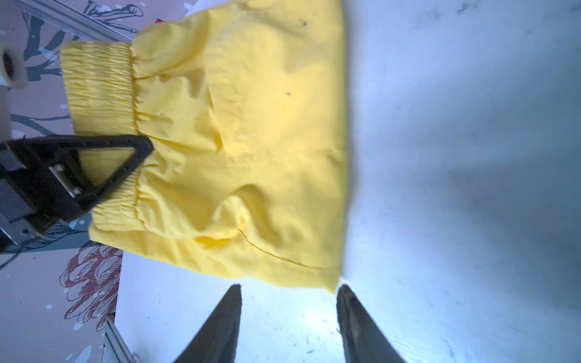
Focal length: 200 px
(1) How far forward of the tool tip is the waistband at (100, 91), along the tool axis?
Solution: around 13.7 centimetres
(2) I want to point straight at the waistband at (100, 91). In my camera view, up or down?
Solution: up
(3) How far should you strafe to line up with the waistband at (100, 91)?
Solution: 16.8 centimetres to the left
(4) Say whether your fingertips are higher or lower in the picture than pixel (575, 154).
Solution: lower
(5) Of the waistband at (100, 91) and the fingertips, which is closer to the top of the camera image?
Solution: the waistband at (100, 91)
